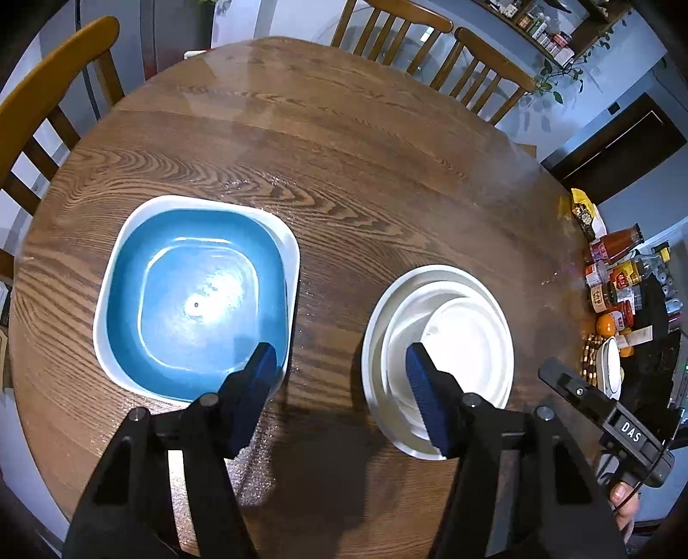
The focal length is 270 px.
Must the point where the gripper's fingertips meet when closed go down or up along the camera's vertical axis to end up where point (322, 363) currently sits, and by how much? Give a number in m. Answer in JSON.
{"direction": "down", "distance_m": 0.028}

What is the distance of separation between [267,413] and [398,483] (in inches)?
5.12

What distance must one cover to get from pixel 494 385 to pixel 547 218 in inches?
16.97

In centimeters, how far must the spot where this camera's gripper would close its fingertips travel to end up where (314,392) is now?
7.5

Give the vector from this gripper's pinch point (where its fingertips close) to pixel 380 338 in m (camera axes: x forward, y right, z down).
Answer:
(0.025, 0.021, 0.000)

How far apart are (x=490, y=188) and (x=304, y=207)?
300mm

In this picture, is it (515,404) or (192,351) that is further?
(515,404)

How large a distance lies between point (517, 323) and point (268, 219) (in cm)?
30.5

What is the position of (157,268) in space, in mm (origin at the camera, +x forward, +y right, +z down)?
(158, -138, -9)

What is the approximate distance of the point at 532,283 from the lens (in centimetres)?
31.6

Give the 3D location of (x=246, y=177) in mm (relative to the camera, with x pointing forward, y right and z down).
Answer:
(222, -93, -97)

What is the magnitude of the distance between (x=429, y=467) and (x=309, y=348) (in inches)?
6.23

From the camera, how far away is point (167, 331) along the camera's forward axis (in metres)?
0.150

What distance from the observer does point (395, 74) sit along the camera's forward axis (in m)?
0.396

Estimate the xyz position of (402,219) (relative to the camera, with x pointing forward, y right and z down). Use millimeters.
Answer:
(263, 58, -63)

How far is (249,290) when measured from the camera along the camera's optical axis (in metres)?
0.176

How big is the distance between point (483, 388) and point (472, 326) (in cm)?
5.1

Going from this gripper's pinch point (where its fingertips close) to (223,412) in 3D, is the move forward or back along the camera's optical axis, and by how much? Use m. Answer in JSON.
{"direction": "back", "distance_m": 0.058}

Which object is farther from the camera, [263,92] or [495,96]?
[495,96]

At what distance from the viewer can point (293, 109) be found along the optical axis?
10.71 inches

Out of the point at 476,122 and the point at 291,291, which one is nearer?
the point at 291,291

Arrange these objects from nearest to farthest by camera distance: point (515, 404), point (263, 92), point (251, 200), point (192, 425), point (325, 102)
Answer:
point (192, 425), point (251, 200), point (515, 404), point (263, 92), point (325, 102)

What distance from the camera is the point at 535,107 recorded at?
2.960 ft

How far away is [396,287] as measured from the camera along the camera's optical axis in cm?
16.7

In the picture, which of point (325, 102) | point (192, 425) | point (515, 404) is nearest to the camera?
point (192, 425)

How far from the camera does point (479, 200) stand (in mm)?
327

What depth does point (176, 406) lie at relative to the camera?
145 millimetres
